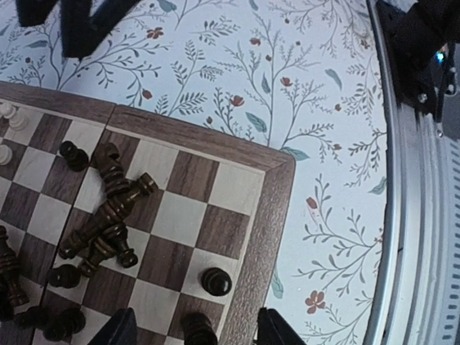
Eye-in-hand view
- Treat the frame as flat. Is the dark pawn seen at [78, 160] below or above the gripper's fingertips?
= above
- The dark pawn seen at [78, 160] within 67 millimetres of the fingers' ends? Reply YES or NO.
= NO
